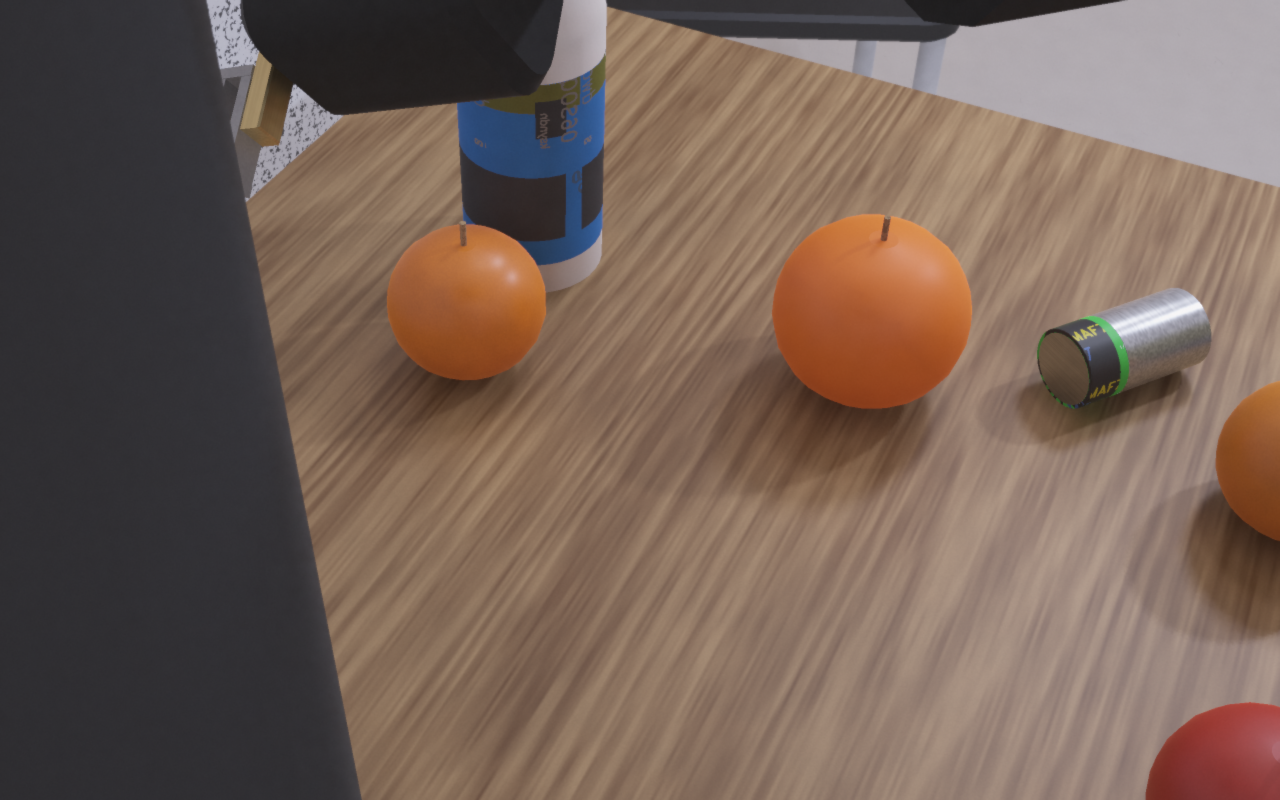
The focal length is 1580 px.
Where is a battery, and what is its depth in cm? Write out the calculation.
Pixel: (1123, 347)
Edge pixels: (1041, 376), (1207, 319)
Size in the image = √((1207 - 1041)² + (376 - 319)²) = 176 px
Physical size ≈ 6.9 cm
Distance = focal length × physical size / size in the image = 1580 × 6.9 / 176 = 61.9 cm
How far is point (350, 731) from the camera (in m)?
0.51
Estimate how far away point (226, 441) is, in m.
0.18
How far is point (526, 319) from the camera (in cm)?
60.3
